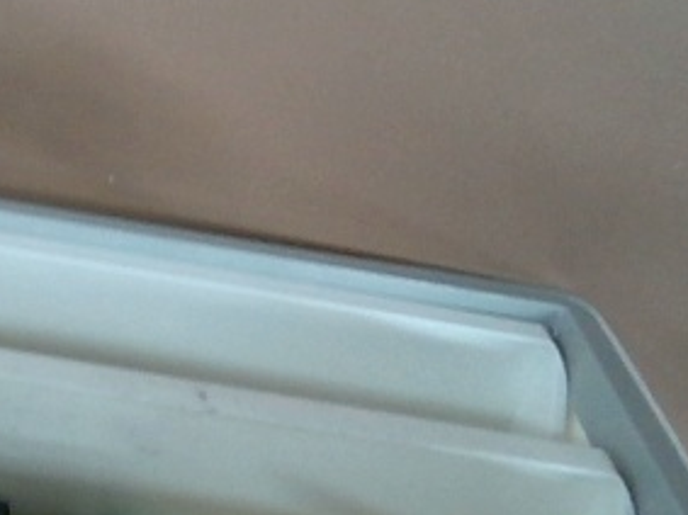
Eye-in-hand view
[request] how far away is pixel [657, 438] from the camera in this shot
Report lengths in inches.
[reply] Around 11.2 in.
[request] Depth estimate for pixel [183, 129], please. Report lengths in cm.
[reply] Around 32.0 cm.
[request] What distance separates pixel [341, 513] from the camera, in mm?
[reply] Around 283 mm.
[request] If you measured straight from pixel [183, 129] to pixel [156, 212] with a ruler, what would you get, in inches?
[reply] Around 1.3 in.
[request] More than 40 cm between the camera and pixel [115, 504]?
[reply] No.
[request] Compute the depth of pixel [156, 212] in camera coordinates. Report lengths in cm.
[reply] Around 33.4 cm.
